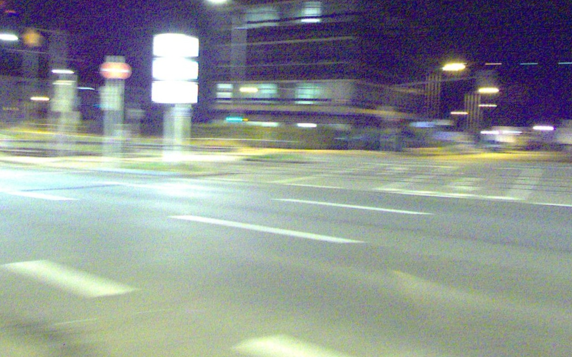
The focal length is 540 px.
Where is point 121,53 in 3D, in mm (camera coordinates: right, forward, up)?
(-6263, 19836, 4572)

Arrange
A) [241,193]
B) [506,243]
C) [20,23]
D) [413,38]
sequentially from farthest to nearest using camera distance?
[413,38] > [20,23] > [241,193] > [506,243]

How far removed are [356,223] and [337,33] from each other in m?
45.4

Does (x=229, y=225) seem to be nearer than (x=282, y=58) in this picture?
Yes

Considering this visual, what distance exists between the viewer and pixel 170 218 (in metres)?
8.23

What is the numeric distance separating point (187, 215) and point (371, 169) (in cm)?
1218

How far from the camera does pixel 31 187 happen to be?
11.6 m

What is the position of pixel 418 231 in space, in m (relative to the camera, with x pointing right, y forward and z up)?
(1.78, 7.91, -0.68)

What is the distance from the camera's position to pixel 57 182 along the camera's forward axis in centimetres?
1305

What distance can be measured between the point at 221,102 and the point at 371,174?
140 ft

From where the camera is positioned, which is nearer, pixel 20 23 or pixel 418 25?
pixel 20 23

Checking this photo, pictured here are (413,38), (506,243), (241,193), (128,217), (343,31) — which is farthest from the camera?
(413,38)

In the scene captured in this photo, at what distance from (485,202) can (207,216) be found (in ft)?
18.5

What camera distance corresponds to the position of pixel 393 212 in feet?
31.7

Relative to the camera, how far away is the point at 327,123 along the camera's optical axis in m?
48.4

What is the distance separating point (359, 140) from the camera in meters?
47.9

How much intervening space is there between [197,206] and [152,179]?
5390 millimetres

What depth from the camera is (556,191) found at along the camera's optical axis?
13503 millimetres

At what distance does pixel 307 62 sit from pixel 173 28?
3589cm

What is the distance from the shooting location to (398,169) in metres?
19.9

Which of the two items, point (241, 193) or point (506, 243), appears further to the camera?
point (241, 193)

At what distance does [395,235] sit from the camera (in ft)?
24.7

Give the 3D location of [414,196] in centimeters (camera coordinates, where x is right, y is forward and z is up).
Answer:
(265, 1203, -34)
